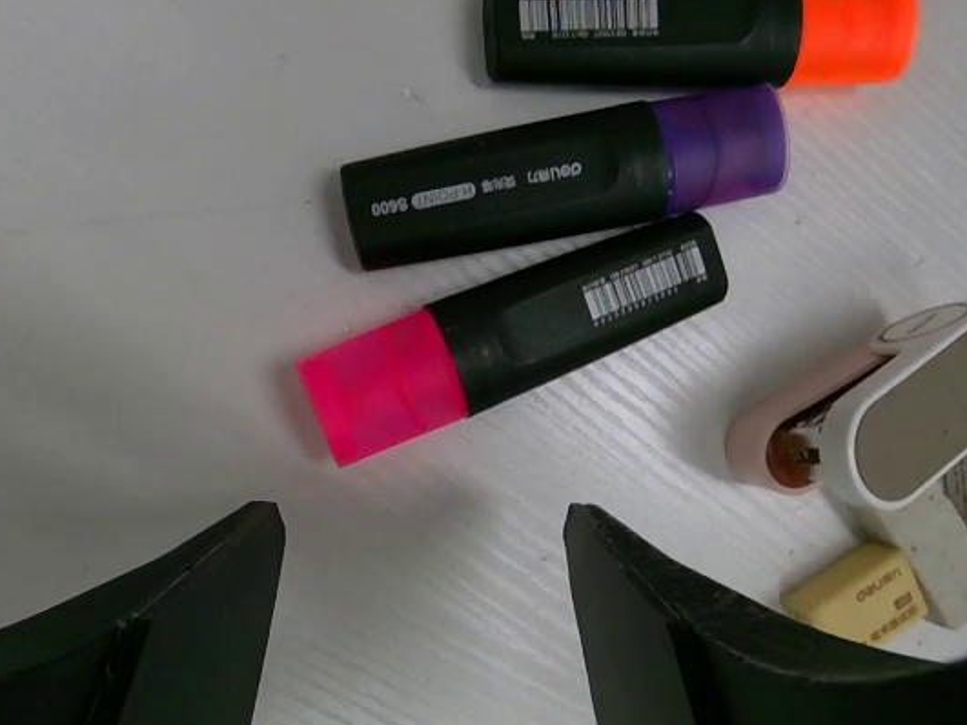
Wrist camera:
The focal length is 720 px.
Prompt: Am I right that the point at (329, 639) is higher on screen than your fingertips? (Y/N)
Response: N.

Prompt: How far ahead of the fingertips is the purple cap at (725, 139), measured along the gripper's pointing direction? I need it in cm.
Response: Looks like 7 cm.

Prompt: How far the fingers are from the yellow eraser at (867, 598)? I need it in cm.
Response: 13 cm in a straight line.

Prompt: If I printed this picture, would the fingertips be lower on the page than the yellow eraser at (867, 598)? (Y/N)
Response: N.

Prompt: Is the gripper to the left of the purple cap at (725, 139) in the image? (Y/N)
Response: Y

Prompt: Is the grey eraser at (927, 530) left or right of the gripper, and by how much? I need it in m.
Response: For the grey eraser at (927, 530): 0.13 m right.

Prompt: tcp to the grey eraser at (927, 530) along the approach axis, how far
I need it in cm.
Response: Close to 2 cm.

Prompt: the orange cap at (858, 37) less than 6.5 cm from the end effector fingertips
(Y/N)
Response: N

